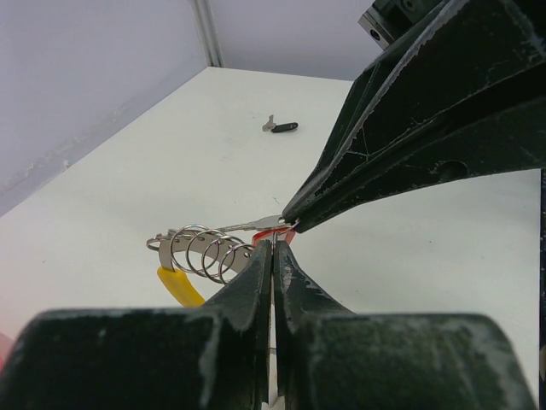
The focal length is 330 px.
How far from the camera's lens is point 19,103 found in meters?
0.52

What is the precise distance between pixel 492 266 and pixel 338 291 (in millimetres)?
165

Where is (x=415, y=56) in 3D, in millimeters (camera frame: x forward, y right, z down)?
(83, 35, -37)

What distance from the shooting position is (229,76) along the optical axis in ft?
2.52

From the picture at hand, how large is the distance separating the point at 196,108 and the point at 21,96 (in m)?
0.29

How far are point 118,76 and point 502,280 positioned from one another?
710mm

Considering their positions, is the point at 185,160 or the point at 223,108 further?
the point at 223,108

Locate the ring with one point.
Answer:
(287, 233)

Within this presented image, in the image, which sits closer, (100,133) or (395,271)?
(395,271)

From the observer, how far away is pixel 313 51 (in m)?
0.73

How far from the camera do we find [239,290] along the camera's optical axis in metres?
0.09

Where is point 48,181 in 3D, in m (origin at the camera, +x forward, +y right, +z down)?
(0.560, -0.391, -0.039)

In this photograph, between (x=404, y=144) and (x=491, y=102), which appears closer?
(x=491, y=102)

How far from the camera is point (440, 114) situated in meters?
0.09

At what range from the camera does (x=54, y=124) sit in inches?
22.44

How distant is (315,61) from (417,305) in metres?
0.60

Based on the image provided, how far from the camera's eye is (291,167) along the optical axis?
0.51 m

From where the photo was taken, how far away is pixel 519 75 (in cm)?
7.5

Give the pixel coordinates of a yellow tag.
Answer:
(179,286)
